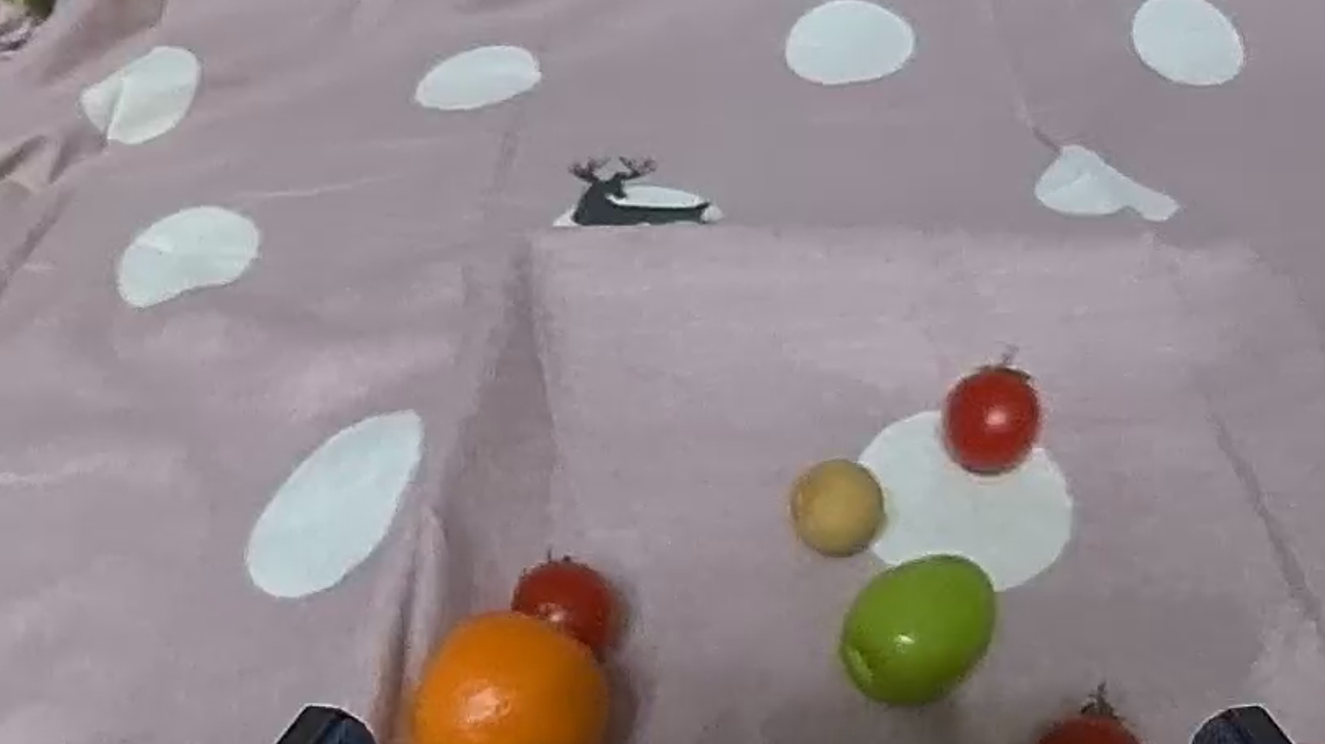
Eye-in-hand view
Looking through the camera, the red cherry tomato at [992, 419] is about 30 centimeters away.
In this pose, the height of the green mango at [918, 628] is 3 centimeters.
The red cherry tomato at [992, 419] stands 2 centimeters high.
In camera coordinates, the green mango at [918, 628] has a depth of 24 centimeters.
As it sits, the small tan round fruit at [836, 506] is 2 centimeters tall.
